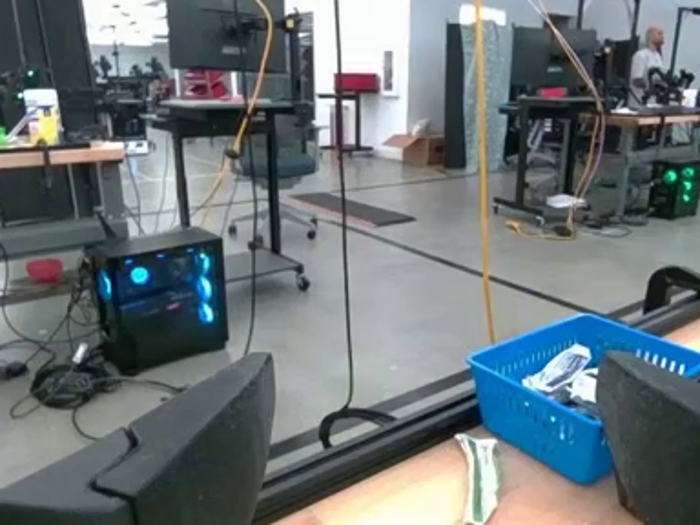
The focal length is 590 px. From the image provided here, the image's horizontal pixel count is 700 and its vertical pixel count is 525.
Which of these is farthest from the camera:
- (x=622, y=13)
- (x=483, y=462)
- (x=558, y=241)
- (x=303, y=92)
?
(x=622, y=13)

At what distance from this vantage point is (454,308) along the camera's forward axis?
2.740m

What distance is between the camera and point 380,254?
3527mm

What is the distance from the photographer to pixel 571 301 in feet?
8.714

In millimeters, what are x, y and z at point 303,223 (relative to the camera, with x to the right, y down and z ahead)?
(-310, -265, 4035)

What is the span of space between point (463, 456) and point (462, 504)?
1.93 inches

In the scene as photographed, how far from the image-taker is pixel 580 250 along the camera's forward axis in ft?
11.143

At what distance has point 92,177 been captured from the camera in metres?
2.308

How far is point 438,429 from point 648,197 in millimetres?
4205

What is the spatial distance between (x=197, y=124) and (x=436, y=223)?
6.301 ft

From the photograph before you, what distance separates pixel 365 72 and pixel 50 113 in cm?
394.8

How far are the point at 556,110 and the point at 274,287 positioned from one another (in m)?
2.089

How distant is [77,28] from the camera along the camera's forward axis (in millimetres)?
2607

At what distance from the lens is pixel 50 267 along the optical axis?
102.23 inches

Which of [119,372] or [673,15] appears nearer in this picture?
[119,372]

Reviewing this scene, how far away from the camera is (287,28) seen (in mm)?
2503

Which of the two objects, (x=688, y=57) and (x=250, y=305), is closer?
(x=250, y=305)

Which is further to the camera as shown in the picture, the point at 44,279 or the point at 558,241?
the point at 558,241

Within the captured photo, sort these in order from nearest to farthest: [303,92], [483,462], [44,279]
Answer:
[483,462]
[44,279]
[303,92]

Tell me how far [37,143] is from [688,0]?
5035mm

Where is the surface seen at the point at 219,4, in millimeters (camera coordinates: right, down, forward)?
(-514, -1023, 2369)

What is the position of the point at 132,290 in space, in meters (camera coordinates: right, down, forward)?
(-0.784, 0.103, 2.168)

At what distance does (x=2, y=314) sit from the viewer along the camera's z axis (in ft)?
8.894
